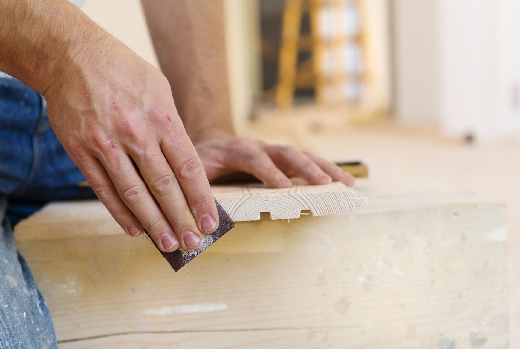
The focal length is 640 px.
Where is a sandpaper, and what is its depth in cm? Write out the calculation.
Position in the image: (209, 239)
Opposite edges: (168, 262), (231, 218)
Span in the image = sqrt((231 - 168)^2 + (262 - 218)^2) = 77 px
True span ≈ 6.0 cm
Distance = focal length * true span / span in the image = 640 * 6.0 / 77 = 49.9 cm
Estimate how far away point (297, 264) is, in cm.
59.5
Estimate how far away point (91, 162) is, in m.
0.465
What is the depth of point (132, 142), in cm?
45.7
